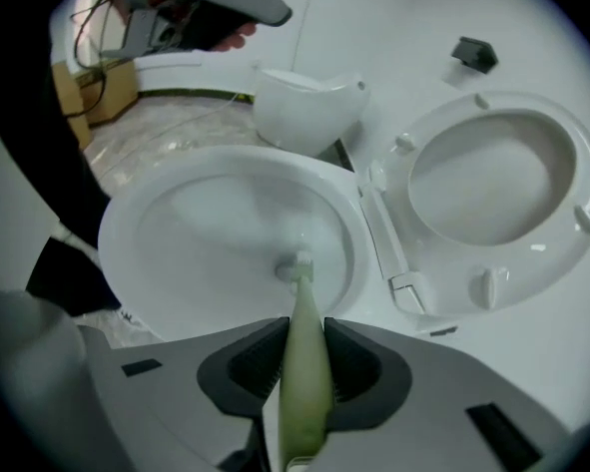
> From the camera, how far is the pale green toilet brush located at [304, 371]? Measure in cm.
7 cm
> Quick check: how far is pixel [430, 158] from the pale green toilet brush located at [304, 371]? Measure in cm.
35 cm
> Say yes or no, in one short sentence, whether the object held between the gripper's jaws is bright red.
No, it is pale green.
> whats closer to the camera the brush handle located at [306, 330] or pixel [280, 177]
the brush handle located at [306, 330]
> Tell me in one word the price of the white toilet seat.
Unknown
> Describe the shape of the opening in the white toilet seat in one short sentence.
The opening is a rounded oval.
